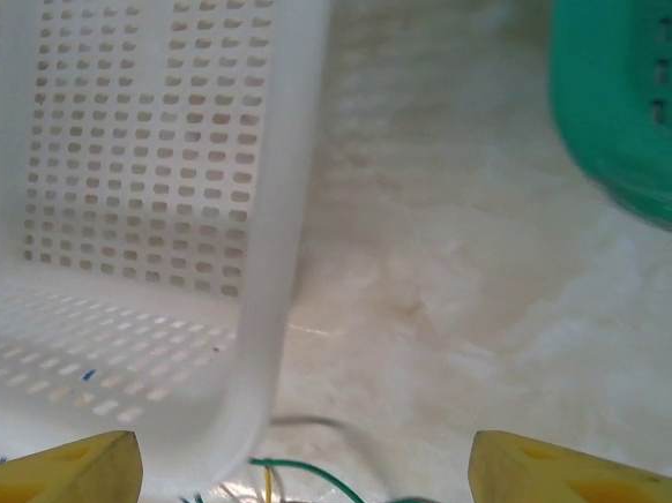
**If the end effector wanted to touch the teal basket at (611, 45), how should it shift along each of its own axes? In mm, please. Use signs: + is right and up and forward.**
60, 76, 31

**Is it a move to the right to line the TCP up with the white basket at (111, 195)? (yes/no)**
No

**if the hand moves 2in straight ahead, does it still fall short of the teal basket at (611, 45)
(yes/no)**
No

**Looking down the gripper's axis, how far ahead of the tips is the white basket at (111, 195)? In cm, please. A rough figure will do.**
18

